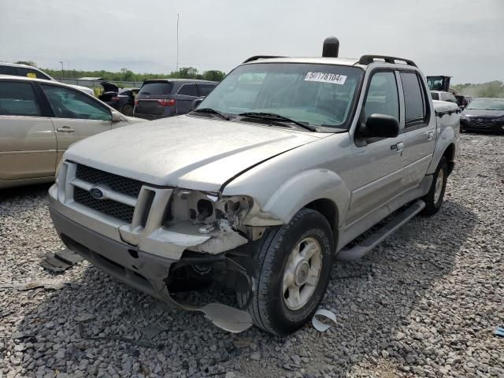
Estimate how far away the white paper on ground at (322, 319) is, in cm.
291.0
